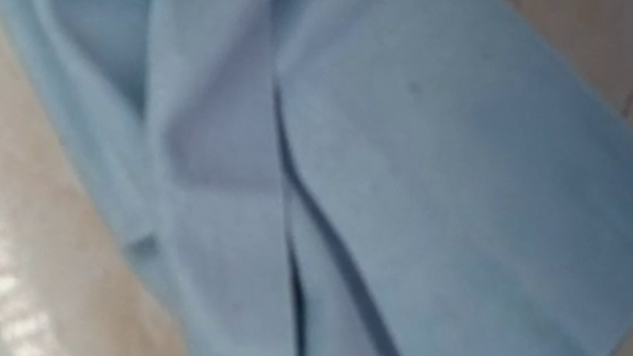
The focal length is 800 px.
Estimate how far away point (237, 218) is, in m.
0.111
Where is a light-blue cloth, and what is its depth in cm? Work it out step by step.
Position in the image: (400, 231)
Edge pixels: (99, 204), (509, 9)
Span in pixels = sqrt((509 - 99)**2 + (204 - 9)**2) = 454 px
Physical span ~ 6.8 cm
Depth = focal length * physical span / span in pixels = 800 * 6.8 / 454 = 12.0 cm
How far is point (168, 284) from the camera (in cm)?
11.2
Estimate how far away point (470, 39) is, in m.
0.117
